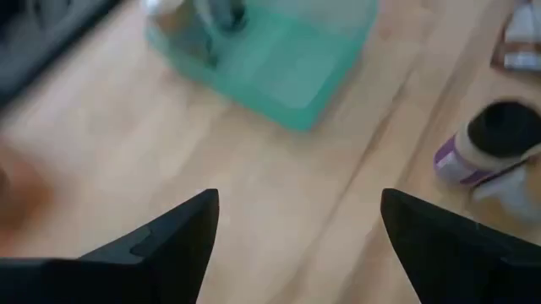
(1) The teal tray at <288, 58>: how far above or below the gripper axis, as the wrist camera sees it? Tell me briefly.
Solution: 2.0 inches up in the wrist view.
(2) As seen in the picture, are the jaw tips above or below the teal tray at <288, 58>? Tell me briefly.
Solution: The jaw tips appear below the teal tray at <288, 58> in the picture.
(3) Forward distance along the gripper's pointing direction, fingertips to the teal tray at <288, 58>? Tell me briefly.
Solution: Approximately 12.6 inches.
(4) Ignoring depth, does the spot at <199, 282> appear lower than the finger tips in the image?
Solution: Yes.
